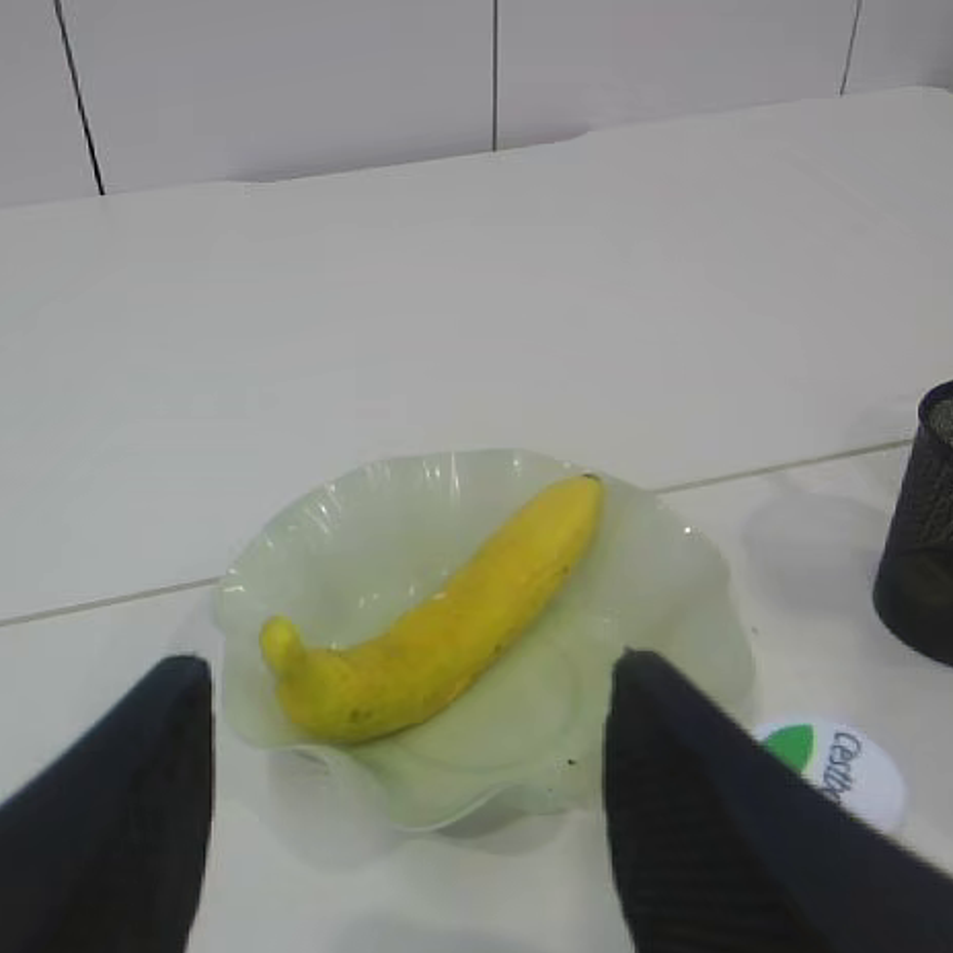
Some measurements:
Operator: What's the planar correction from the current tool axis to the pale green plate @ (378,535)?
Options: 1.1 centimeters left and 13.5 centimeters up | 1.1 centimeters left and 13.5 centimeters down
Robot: 1.1 centimeters left and 13.5 centimeters down
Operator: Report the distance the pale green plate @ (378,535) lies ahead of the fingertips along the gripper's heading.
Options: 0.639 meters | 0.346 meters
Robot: 0.346 meters
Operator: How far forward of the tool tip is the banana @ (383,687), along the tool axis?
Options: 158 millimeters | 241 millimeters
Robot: 241 millimeters
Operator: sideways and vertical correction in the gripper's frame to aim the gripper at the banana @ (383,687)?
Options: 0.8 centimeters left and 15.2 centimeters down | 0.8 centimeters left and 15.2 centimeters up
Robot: 0.8 centimeters left and 15.2 centimeters down
